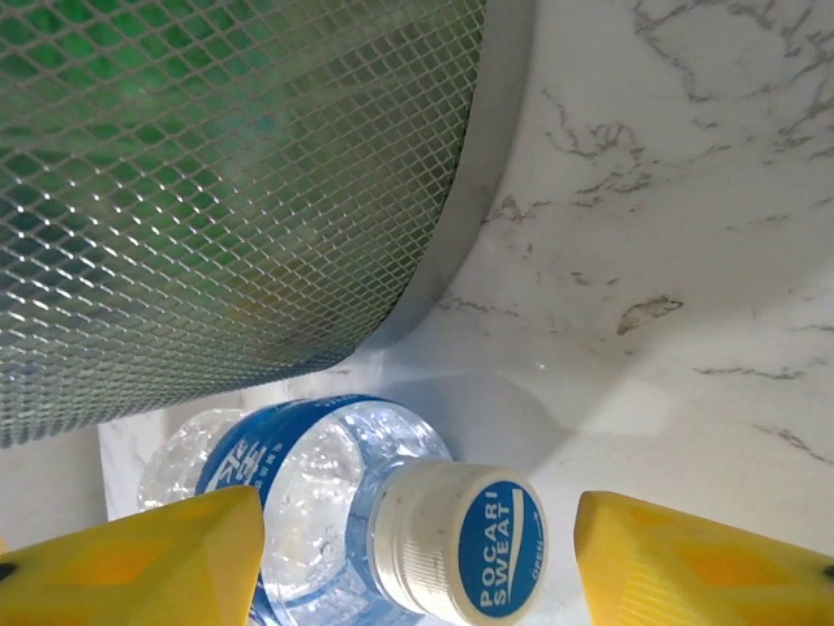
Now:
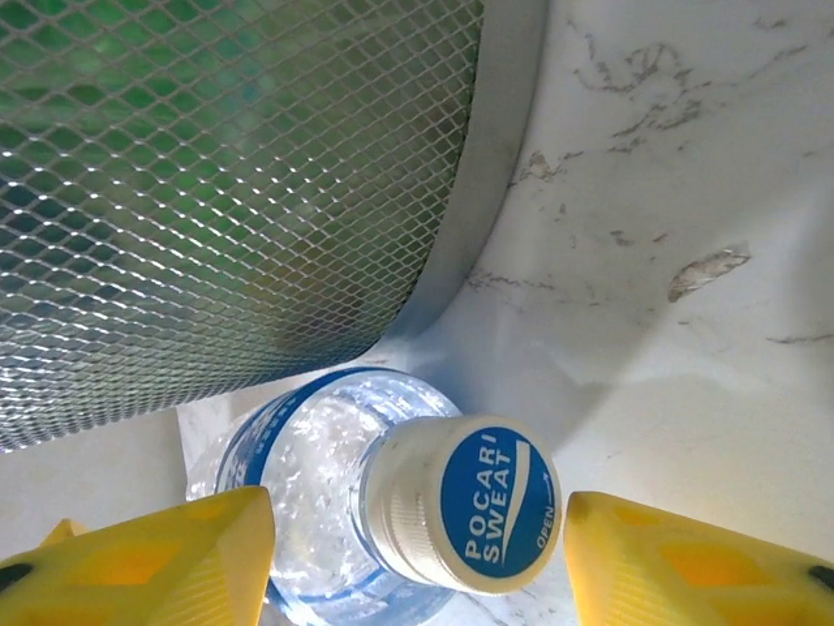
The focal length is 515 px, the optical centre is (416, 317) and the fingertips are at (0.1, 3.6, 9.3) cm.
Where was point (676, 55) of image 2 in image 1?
[633, 135]
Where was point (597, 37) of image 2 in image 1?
[567, 108]
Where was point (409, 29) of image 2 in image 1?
[416, 89]
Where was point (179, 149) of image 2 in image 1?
[180, 181]
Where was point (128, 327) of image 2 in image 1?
[107, 345]
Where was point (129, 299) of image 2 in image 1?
[114, 318]
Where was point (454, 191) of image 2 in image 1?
[438, 226]
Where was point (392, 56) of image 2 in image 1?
[401, 111]
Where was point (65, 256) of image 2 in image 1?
[59, 277]
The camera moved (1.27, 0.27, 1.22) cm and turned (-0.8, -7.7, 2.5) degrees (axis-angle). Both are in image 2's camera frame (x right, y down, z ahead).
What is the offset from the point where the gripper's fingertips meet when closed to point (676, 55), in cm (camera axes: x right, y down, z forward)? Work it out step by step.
Same point in image 1: (633, 135)
Lens distortion: small
Without the rotation = (633, 135) rotated by (0.8, 7.7, -2.5) degrees = (712, 102)
Shift in y = 102 − 55 = 47 px
Pixels from centre = 102 − 317 = -215 px
Depth = (focal length × move down − pixels from centre × move ahead) / shift = (515 × 0.27 − (-215) × 1.22) / 47 = (139.05 − (-262.3)) / 47 = 401.35 / 47 = 8.5 cm
Right of the camera = (x − centre x) × depth / focal length = (676 − 416) × 8.5 / 515 = 4.3 cm
Down from the camera = (y − centre y) × depth / focal length = (55 − 317) × 8.5 / 515 = -4.3 cm
From the fingertips = (right, down, depth) − fingertips = (4.3, -4.3, 8.5) − (0.1, 3.6, 9.3) = (4.2, -7.9, -0.8) cm
Between the fingers? no
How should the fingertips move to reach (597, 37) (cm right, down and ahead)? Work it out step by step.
Same point in image 1: (567, 108)
Lens distortion: small
Without the rotation = (567, 108) rotated by (0.8, 7.7, -2.5) degrees = (637, 81)
Shift in y = 81 − 37 = 44 px
Pixels from centre = 81 − 317 = -236 px
Depth = (focal length × move down − pixels from centre × move ahead) / shift = (515 × 0.27 − (-236) × 1.22) / 44 = (139.05 − (-287.92)) / 44 = 426.97 / 44 = 9.7 cm
Right of the camera = (x − centre x) × depth / focal length = (597 − 416) × 9.7 / 515 = 3.4 cm
Down from the camera = (y − centre y) × depth / focal length = (37 − 317) × 9.7 / 515 = -5.3 cm
From the fingertips = (right, down, depth) − fingertips = (3.4, -5.3, 9.7) − (0.1, 3.6, 9.3) = (3.3, -8.9, 0.4) cm
Between the fingers? no
